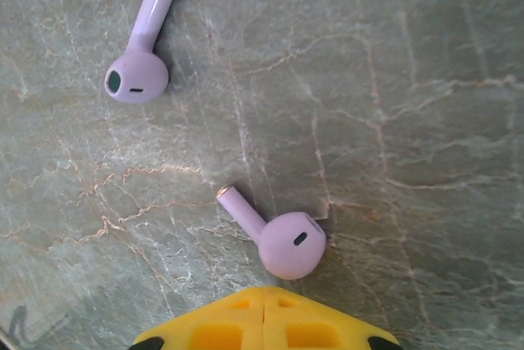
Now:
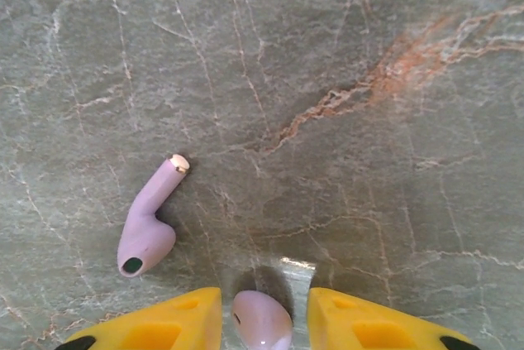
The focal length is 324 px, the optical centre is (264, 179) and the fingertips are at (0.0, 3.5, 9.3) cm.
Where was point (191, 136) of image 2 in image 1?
out of view
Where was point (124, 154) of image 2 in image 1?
out of view
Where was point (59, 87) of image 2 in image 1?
out of view
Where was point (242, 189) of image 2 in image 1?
[224, 12]
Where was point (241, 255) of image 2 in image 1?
[226, 97]
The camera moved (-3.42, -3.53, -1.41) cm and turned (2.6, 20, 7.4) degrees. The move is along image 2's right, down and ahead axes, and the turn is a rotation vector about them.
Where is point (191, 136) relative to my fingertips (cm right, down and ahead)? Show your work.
In image 1: out of view, so can't triangulate
Estimated depth ≈ 8.0 cm
Right of the camera = (x - centre x) * depth / focal length = (191 - 264) * 8.0 / 324 = -1.8 cm
Down from the camera = (y - centre y) * depth / focal length = (136 - 179) * 8.0 / 324 = -1.1 cm
Offset = (right, down, depth) - fingertips = (-1.8, -1.1, 8.0) - (0.0, 3.5, 9.3) = (-1.8, -4.6, -1.3) cm
Between the fingers? no
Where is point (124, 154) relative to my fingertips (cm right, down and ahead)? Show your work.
In image 1: out of view, so can't triangulate
Estimated depth ≈ 8.6 cm
Right of the camera = (x - centre x) * depth / focal length = (124 - 264) * 8.6 / 324 = -3.7 cm
Down from the camera = (y - centre y) * depth / focal length = (154 - 179) * 8.6 / 324 = -0.7 cm
Offset = (right, down, depth) - fingertips = (-3.7, -0.7, 8.6) - (0.0, 3.5, 9.3) = (-3.7, -4.2, -0.7) cm
Between the fingers? no
